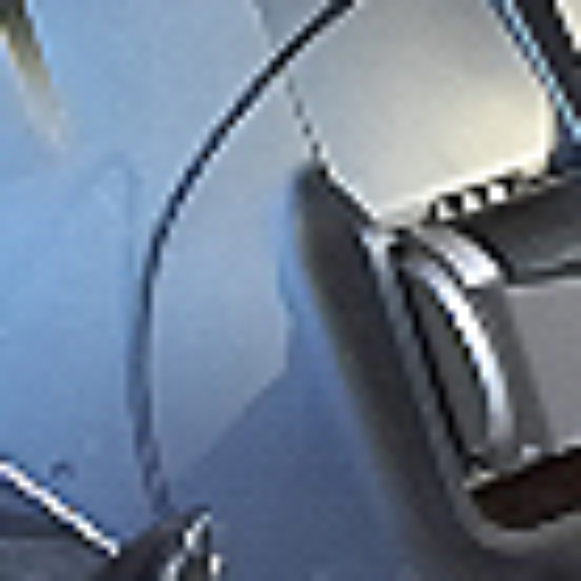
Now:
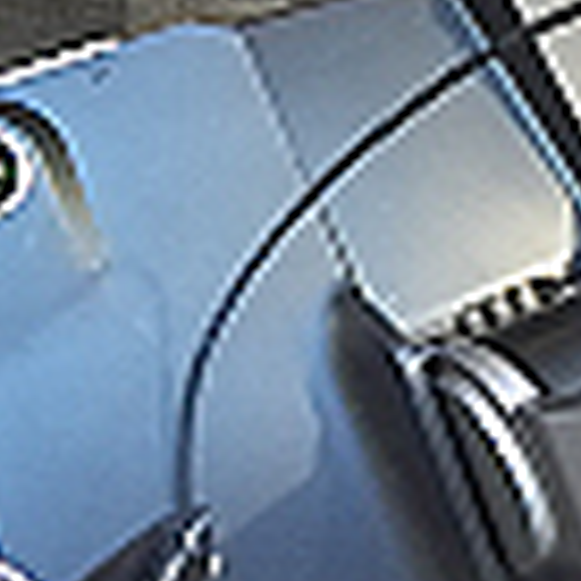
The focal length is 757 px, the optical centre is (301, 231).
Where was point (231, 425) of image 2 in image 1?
[207, 345]
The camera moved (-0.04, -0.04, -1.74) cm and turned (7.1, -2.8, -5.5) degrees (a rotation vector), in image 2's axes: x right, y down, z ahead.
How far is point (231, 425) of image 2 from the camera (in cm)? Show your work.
Same point in image 1: (207, 345)
Lens distortion: small
Without the rotation = (207, 345) rotated by (-7.1, 2.8, 5.5) degrees = (227, 434)
Disparity in y = 434 - 425 = 9 px, too small to triangulate
Estimated depth ≈ 39.7 cm
